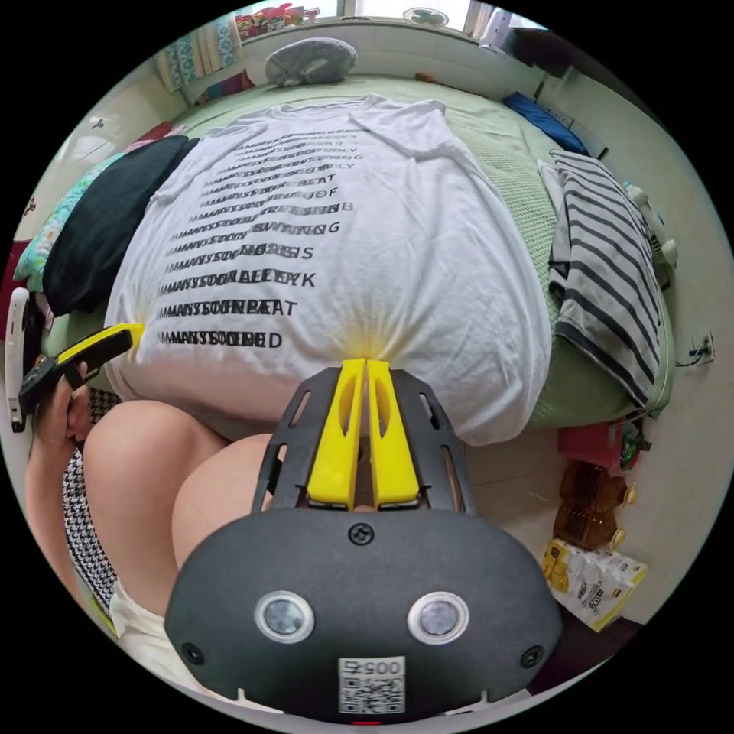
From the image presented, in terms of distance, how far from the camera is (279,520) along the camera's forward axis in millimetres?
46

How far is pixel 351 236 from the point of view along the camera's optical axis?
17.1cm

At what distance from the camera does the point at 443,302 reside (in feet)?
0.54

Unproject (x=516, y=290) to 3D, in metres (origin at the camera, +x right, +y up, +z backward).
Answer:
(0.138, 0.076, -0.164)

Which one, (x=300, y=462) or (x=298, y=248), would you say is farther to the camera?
(x=298, y=248)

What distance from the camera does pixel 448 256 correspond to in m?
0.17

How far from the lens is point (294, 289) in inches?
6.56

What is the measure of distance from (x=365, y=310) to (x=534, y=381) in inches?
6.80

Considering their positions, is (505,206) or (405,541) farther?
(505,206)

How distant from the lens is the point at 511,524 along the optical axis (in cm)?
62.4

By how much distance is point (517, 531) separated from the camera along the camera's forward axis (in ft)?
2.04

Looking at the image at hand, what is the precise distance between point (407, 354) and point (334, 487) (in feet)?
0.42

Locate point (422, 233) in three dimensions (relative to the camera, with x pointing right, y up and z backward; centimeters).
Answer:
(4.9, 12.7, -16.9)

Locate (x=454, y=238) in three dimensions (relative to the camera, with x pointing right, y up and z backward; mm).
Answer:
(80, 126, -170)

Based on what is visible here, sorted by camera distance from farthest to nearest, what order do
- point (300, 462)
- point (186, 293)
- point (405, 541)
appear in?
1. point (186, 293)
2. point (300, 462)
3. point (405, 541)

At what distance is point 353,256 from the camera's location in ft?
0.55

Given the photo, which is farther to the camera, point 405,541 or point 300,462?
point 300,462

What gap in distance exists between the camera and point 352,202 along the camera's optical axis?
17.7 cm

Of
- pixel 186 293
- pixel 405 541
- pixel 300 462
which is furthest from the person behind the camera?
pixel 186 293

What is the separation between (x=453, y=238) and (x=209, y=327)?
0.805 feet

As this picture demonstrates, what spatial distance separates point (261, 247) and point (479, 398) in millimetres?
250

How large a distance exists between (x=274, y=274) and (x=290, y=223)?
0.208ft

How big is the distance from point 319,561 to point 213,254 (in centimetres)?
26.1
